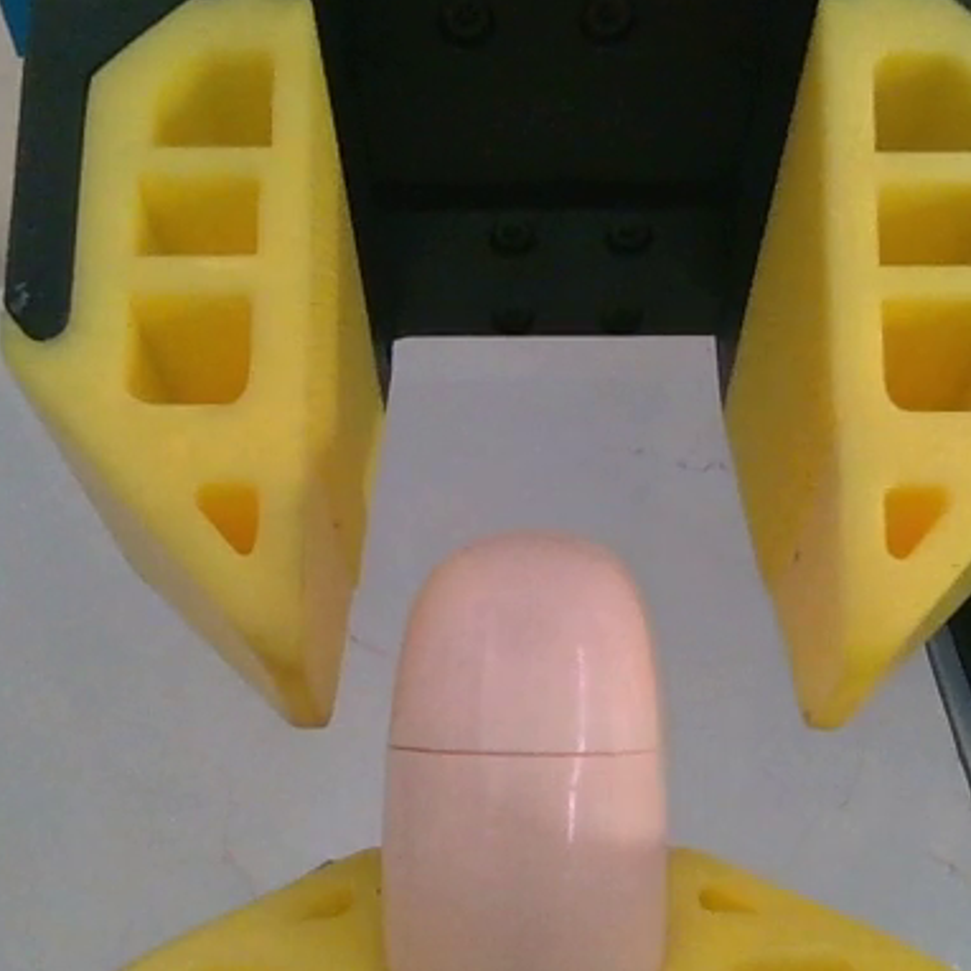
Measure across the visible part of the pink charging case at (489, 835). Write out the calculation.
Real span ≈ 1.9 cm
Endpoints: (382, 835), (667, 835)
Apparent span = 667 - 382 = 285 px
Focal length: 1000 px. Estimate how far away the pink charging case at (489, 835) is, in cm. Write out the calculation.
Depth = focal length · real span / apparent span = 1000 · 1.9 / 285 = 6.7 cm
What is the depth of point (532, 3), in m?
0.109
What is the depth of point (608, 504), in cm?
47.8
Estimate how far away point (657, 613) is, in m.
0.426
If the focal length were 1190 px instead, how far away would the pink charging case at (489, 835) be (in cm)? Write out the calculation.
Depth = focal length · real span / apparent span = 1190 · 1.9 / 285 = 7.9 cm
